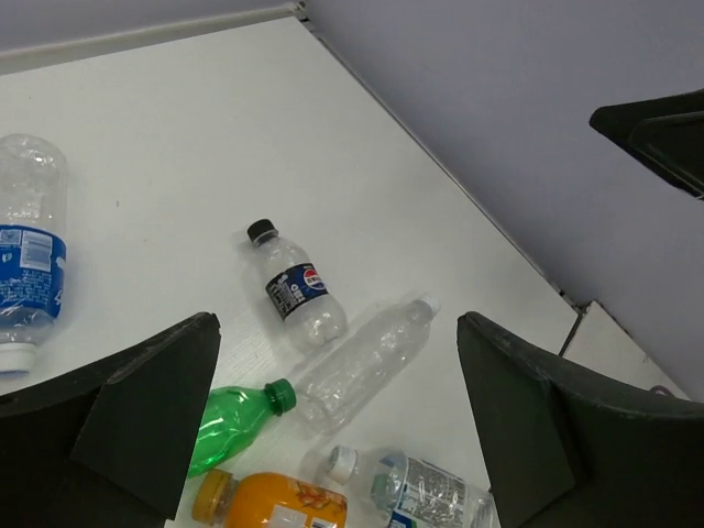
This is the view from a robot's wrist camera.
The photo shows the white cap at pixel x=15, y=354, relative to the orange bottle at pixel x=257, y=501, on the left.
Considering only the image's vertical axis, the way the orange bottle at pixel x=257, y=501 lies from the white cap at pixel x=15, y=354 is down.
